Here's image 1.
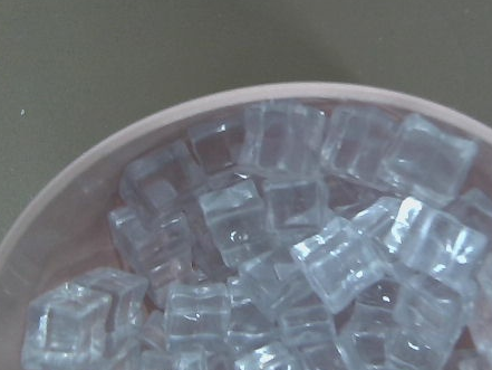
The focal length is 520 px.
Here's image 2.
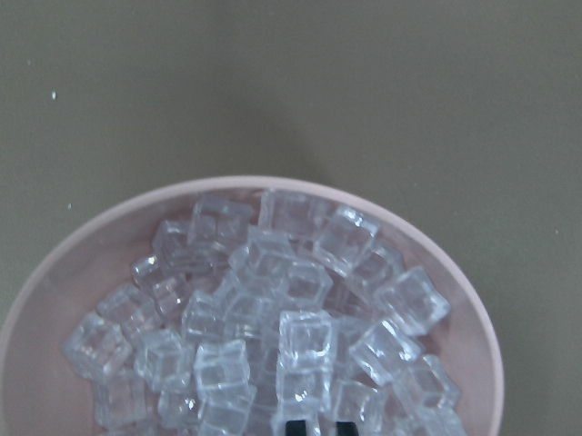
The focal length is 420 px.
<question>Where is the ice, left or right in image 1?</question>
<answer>Right</answer>
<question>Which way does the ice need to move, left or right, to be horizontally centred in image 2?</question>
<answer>Right</answer>
